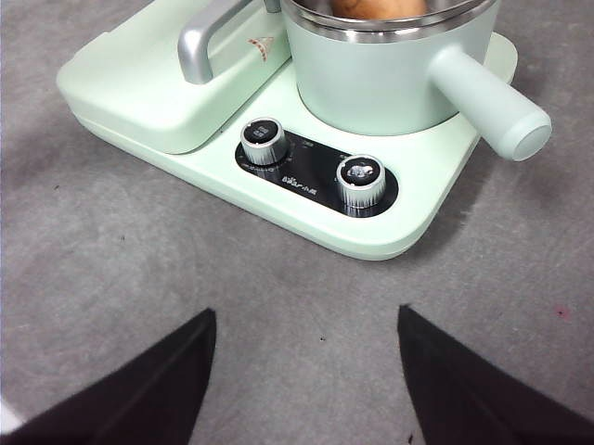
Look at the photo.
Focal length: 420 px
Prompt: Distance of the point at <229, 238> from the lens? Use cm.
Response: About 35.3 centimeters from the camera.

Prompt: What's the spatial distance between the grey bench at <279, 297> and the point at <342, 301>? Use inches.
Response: They're about 1.9 inches apart.

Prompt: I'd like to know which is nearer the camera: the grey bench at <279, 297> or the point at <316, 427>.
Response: The closer one is the point at <316, 427>.

